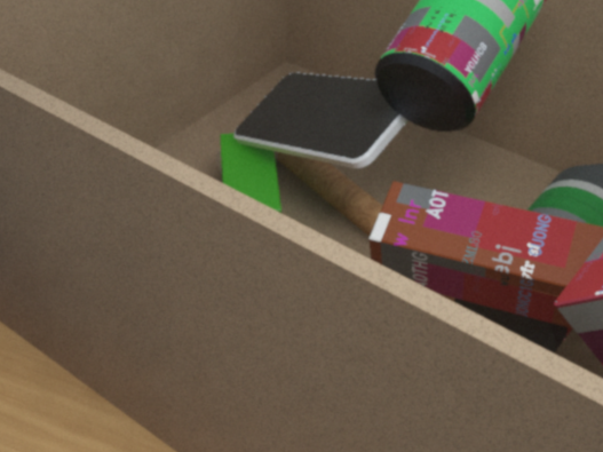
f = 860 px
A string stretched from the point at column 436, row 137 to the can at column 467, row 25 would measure 26 centimetres.
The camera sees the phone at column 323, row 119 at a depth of 59 centimetres.
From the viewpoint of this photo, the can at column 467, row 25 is 49 centimetres away.
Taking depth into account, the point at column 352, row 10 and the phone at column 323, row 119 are 21 centimetres apart.
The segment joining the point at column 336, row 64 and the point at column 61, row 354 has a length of 40 centimetres.
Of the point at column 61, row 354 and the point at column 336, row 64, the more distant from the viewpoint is the point at column 336, row 64.
